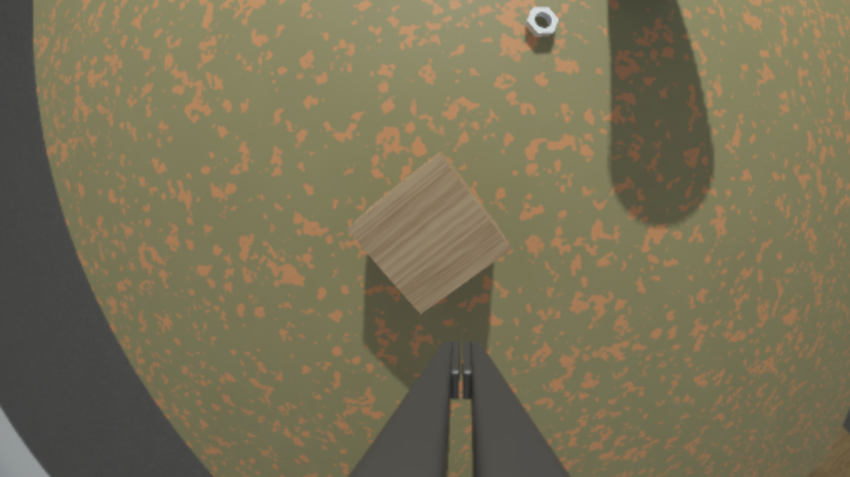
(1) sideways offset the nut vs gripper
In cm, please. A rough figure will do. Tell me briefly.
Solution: Something like 5 cm to the right.
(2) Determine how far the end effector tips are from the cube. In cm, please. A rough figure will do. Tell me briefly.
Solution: Approximately 7 cm.
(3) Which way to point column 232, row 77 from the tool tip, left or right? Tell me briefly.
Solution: It's left for point column 232, row 77.
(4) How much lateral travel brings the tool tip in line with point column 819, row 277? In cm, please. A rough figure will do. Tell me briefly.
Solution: Should be 36 cm to the right.
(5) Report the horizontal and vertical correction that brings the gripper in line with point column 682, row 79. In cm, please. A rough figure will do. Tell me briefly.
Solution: Correction is 15 cm to the right and 11 cm up.
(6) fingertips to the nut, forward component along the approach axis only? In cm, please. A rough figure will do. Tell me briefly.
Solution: Looks like 12 cm.
